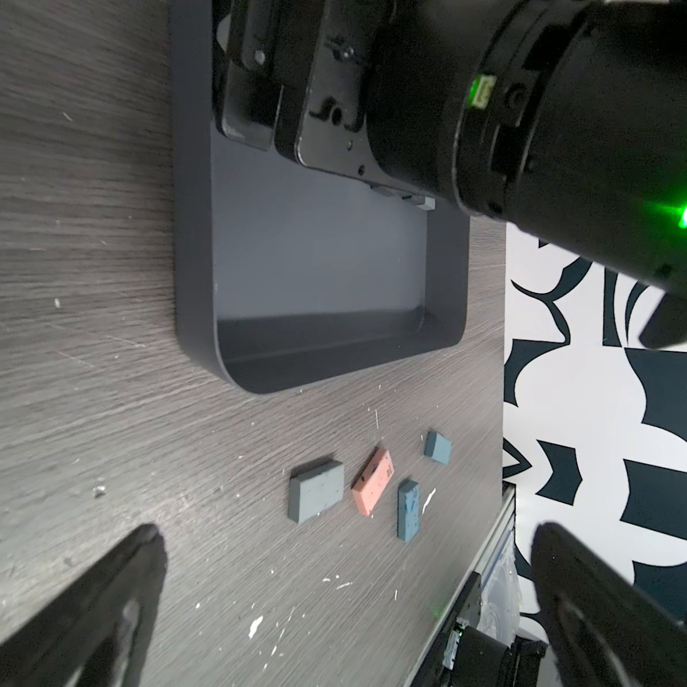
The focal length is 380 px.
[request] Would you need to slide right to line up with the blue eraser at (409, 510)?
[reply] Yes.
[request] How far forward, along the gripper's axis, is the blue eraser at (409, 510) from the tips of the jaws? Give it in millimeters. Roughly is fine.
[reply] Approx. 189 mm.
[request] Compared with the jaws, is the grey eraser at (317, 492) on the left or the right?
[reply] Left.
[request] Do we move right or left to line up with the pink eraser at (371, 487)?
[reply] Right.
[request] Project the fingertip-to-grey eraser at (317, 492) vector onto the approach axis: how long is it? Give it in millimeters. Roughly is fine.
[reply] Approx. 116 mm.
[request] How much further along its pointing direction must the tool tip go to reach the level of the pink eraser at (371, 487)? Give it in millimeters. Roughly is fine.
[reply] Approx. 158 mm.
